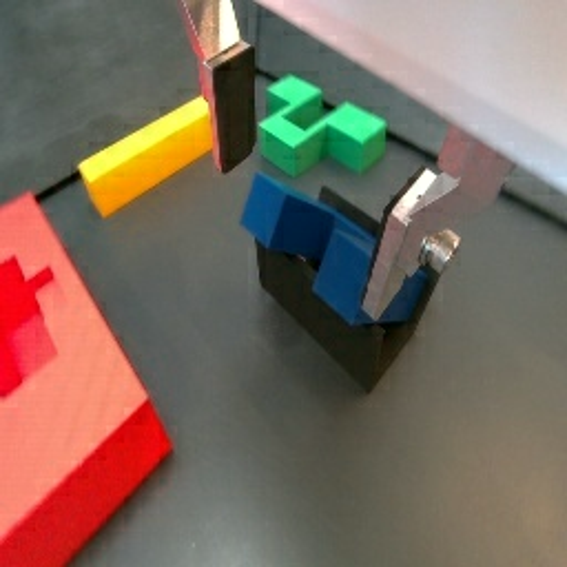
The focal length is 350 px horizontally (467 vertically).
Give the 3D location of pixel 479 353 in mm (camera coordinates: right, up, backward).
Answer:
(152, -38, -258)

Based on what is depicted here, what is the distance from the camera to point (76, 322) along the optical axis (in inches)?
9.05

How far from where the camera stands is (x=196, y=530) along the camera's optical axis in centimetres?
20.7

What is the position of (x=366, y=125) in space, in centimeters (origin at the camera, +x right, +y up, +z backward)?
(10.1, 13.6, -38.9)

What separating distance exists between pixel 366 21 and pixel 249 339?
0.736 feet

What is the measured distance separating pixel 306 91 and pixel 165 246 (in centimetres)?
23.8

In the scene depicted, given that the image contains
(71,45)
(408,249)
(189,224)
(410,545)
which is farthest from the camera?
(71,45)

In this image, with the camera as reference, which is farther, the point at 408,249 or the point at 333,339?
the point at 333,339

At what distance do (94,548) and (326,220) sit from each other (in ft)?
0.729

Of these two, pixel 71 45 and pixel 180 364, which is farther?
pixel 71 45

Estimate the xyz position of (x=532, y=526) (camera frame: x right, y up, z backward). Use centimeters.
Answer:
(14.5, -10.2, -19.5)

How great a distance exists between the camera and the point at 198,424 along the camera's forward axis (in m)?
0.244

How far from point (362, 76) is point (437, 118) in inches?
4.47

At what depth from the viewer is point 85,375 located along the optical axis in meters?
0.207

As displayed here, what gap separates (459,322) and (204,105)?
13.37 inches

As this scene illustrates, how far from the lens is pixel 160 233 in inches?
14.19

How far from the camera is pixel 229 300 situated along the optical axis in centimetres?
30.4

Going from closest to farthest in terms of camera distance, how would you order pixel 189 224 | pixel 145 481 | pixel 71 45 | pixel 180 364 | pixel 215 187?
pixel 145 481
pixel 180 364
pixel 189 224
pixel 215 187
pixel 71 45

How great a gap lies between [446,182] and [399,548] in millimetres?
169

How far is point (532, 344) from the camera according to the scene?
258 millimetres

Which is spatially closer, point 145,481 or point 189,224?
point 145,481

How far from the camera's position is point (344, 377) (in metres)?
0.256

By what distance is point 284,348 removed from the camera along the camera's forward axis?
0.894 ft
